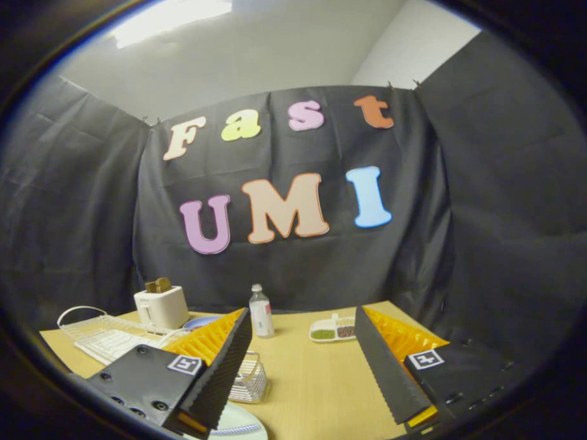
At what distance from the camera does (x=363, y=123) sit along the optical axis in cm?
98.7

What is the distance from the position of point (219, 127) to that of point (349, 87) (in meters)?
0.889

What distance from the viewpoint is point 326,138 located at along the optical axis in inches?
39.43

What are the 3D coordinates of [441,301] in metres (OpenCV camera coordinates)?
(0.667, 0.416, 0.701)

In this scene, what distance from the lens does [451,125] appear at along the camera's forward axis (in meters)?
0.708

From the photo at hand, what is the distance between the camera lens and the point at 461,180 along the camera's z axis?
2.282 ft

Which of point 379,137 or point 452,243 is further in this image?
point 379,137

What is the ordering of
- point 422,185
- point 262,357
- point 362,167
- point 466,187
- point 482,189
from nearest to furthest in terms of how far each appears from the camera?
point 262,357 → point 482,189 → point 466,187 → point 422,185 → point 362,167

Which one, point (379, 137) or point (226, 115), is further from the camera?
point (226, 115)

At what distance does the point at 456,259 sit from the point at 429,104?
991 millimetres

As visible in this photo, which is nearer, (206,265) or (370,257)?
(370,257)

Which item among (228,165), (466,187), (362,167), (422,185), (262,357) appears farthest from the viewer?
(228,165)

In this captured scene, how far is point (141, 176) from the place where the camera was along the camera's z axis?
3.581 ft

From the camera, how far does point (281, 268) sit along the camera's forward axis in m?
0.924

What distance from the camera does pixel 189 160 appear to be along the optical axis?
111.4 cm

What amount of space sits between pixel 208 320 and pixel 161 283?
25.1 centimetres

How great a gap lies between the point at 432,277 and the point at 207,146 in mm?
1408

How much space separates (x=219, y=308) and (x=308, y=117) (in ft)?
4.211

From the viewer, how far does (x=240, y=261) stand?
964 mm

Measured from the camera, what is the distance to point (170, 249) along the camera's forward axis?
1.023 m

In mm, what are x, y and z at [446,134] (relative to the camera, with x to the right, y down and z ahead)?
(755, -507, 754)

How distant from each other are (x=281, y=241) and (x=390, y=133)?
0.863 m

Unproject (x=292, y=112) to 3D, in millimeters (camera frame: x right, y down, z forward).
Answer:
(-15, -724, 1078)
